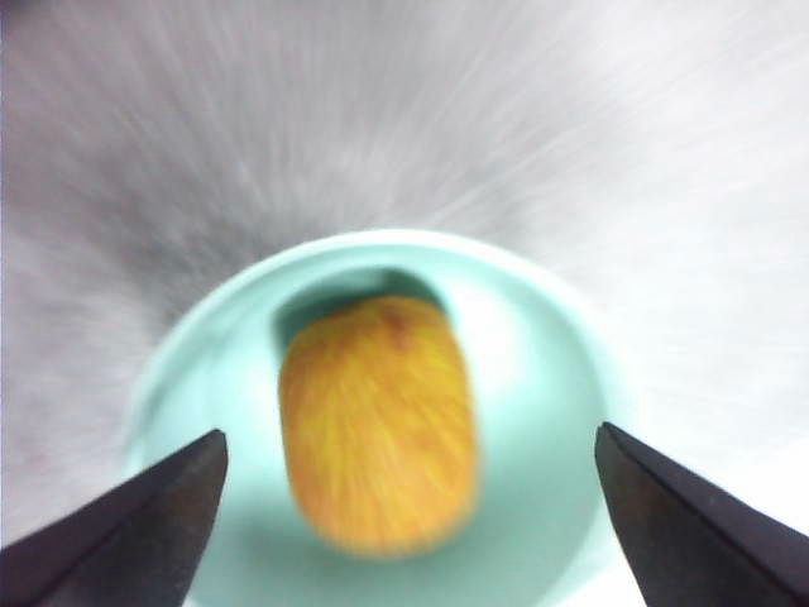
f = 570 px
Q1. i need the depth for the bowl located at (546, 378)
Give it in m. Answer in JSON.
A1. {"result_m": 0.20}

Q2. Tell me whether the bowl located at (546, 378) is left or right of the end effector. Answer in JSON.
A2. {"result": "right"}

